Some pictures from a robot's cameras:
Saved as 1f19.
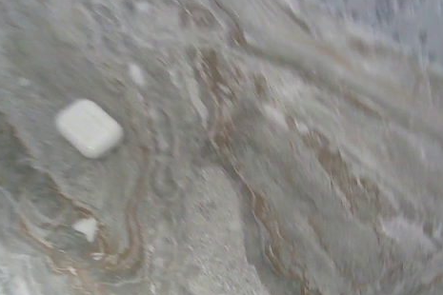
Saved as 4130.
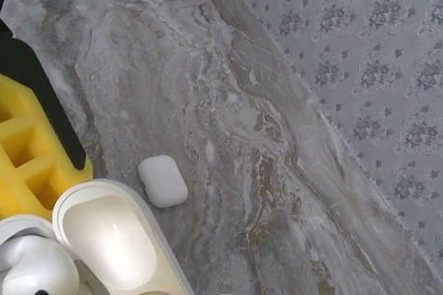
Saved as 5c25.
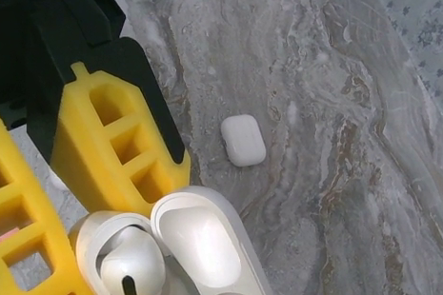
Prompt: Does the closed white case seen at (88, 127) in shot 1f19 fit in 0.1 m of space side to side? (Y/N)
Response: Y

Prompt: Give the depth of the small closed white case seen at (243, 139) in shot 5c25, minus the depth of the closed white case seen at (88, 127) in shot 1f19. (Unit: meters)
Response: 0.073

